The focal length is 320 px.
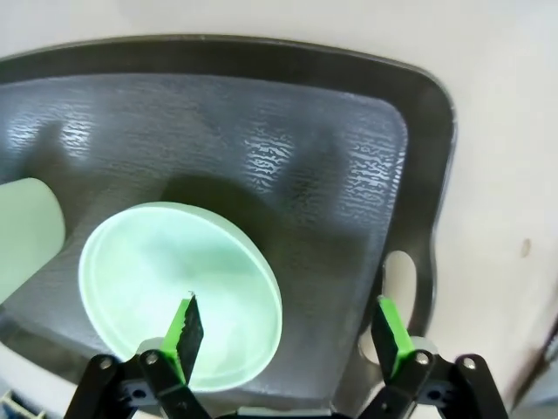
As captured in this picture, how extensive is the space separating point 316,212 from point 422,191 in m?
0.062

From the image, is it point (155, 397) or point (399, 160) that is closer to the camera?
point (155, 397)

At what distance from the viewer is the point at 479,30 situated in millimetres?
144

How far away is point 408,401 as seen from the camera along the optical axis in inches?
2.92

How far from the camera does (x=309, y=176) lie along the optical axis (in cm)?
17.8

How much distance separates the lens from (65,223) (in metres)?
0.198

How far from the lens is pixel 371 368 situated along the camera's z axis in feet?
0.650

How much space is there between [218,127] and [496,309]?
24.2 centimetres

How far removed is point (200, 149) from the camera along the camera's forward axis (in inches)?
6.94

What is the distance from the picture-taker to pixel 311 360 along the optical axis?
21.9 centimetres

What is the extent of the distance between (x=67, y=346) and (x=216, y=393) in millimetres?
156

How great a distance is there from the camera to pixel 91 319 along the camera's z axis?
6.08 inches

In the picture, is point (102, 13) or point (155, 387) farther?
point (102, 13)

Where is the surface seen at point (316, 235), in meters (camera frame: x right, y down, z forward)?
(0.021, 0.012, 0.188)

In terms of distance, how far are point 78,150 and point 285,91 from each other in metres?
0.142

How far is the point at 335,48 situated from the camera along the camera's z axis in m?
0.135

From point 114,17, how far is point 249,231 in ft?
0.548

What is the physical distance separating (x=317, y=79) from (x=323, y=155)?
4.2cm

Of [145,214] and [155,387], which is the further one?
[145,214]

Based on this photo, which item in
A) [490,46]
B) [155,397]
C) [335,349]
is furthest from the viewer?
[335,349]

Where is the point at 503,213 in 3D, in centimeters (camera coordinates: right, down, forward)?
(15.2, -0.1, 17.9)

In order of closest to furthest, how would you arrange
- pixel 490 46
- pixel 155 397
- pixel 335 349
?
pixel 155 397
pixel 490 46
pixel 335 349

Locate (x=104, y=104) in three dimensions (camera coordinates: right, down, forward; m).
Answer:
(-0.112, -0.070, 0.171)
